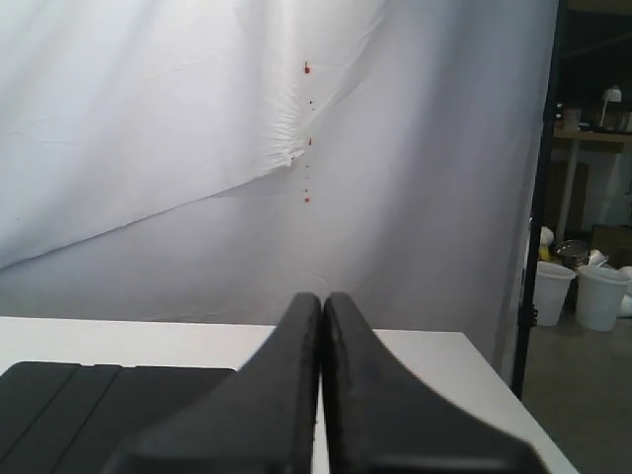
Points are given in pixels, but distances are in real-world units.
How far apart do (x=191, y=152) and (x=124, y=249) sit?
0.763 feet

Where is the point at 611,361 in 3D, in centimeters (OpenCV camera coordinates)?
(144.4, 70.3, 239.2)

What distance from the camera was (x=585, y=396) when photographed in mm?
2041

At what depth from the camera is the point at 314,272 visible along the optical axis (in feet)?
3.342

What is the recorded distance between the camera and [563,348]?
2488mm

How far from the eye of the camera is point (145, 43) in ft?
2.907

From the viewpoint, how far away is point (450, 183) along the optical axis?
1.003 m

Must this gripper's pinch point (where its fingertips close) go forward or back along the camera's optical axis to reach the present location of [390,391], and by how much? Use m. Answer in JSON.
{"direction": "back", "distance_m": 0.047}

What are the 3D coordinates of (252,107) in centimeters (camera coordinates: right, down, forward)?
(-11.9, -21.0, 92.7)

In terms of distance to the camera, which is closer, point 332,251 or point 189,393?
point 189,393

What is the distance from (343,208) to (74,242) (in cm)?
52.8

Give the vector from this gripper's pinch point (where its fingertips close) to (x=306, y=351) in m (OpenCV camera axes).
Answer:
(-0.003, -0.010, -0.033)

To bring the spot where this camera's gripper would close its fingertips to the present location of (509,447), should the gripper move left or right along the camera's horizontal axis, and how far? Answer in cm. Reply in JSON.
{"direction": "right", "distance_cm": 2.0}

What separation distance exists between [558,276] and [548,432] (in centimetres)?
122.6

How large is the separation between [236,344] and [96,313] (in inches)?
18.29

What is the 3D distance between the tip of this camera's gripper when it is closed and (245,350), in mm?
546

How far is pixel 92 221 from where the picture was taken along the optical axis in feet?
3.074

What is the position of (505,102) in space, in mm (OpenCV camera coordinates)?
(376, -228, 970)

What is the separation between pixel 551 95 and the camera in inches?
37.43

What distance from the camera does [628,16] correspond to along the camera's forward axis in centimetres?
328.8

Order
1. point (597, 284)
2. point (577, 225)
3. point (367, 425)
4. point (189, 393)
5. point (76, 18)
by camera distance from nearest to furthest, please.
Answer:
point (367, 425), point (189, 393), point (76, 18), point (597, 284), point (577, 225)

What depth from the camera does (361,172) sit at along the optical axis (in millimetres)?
986

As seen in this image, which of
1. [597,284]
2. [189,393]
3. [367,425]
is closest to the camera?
[367,425]

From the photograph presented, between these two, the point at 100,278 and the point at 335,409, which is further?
the point at 100,278

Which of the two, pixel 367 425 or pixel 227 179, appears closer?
pixel 367 425

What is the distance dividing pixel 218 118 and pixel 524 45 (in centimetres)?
60.5

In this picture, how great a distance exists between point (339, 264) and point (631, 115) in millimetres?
3472
